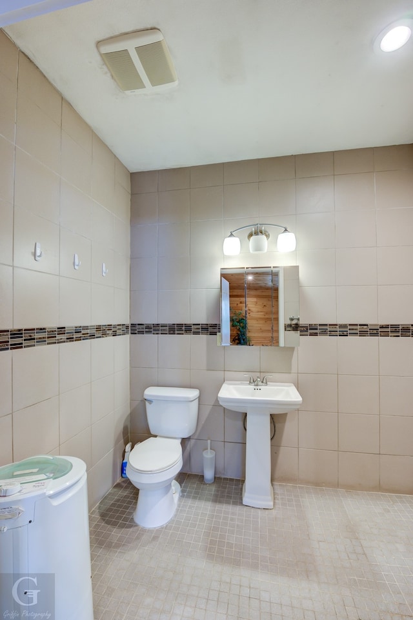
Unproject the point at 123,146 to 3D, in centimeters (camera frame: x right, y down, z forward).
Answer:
(-61, -121, 208)

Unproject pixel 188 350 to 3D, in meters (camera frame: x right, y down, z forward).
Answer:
(-0.15, 0.33, 2.30)

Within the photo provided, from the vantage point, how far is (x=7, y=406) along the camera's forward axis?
49.1 inches

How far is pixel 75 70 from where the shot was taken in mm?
1437

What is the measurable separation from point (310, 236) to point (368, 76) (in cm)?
95

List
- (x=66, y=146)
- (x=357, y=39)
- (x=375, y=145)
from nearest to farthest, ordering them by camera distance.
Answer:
(x=357, y=39), (x=66, y=146), (x=375, y=145)

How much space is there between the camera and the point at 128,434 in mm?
2357

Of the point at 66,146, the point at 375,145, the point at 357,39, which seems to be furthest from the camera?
the point at 375,145

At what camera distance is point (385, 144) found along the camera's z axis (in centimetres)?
205

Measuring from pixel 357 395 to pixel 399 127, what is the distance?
6.08 feet

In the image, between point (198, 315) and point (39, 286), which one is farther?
point (198, 315)

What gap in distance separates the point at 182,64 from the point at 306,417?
7.63 feet

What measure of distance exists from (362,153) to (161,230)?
5.38 feet

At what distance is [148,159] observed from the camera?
2.25 m

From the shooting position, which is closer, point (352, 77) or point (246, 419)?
point (352, 77)

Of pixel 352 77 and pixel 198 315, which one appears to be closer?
pixel 352 77

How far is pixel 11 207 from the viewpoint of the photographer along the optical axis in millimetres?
1274

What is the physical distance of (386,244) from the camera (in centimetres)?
205

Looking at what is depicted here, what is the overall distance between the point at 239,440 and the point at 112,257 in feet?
5.67

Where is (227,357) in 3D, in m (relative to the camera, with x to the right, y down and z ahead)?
(0.17, 0.38, 2.24)

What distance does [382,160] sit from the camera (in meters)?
2.07

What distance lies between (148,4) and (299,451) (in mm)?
2676

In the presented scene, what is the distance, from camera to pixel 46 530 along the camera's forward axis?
3.16 ft
